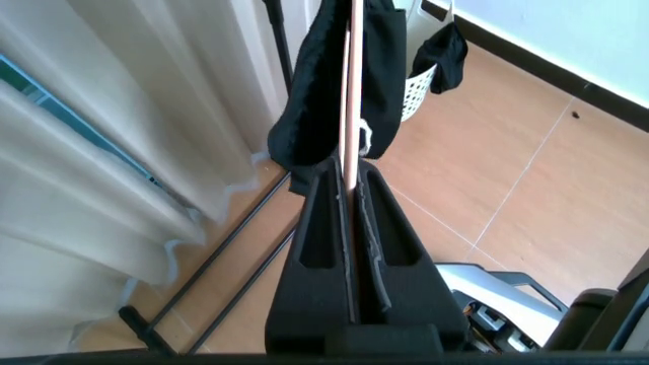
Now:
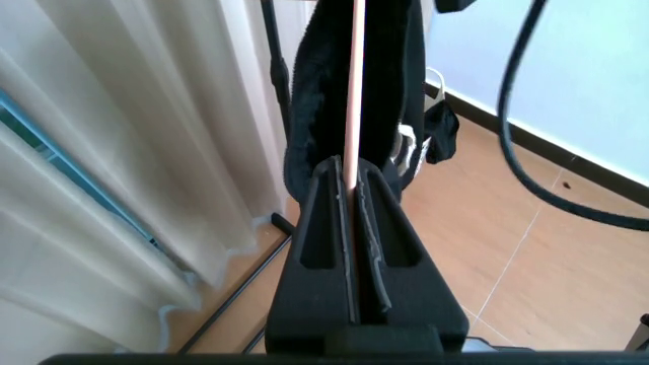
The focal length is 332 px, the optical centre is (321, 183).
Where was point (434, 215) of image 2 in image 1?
[436, 148]
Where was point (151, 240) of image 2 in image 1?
[151, 179]
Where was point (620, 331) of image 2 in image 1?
[609, 255]
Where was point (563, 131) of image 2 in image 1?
[578, 55]
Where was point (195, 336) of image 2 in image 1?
[203, 268]
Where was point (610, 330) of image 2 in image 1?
[601, 254]
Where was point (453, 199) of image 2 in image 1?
[457, 131]
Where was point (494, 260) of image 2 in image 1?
[494, 191]
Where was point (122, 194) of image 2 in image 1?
[113, 131]
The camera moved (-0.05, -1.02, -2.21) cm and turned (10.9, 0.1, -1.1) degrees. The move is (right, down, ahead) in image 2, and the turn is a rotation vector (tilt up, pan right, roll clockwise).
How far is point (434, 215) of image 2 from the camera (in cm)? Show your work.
Match in image 1: (436, 148)
Lens distortion: small
With the camera's turn undone = (436, 148) rotated by (-10.9, -0.1, 1.1) degrees = (435, 214)
Parallax in x = 435 - 434 = 1 px, too small to triangulate
Depth ≈ 136.3 cm
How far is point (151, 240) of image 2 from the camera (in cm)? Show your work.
Match in image 1: (151, 179)
Lens distortion: small
With the camera's turn undone = (151, 179) rotated by (-10.9, -0.1, 1.1) degrees = (147, 239)
Parallax in x = 147 - 151 = -4 px, too small to triangulate
Depth ≈ 98.3 cm
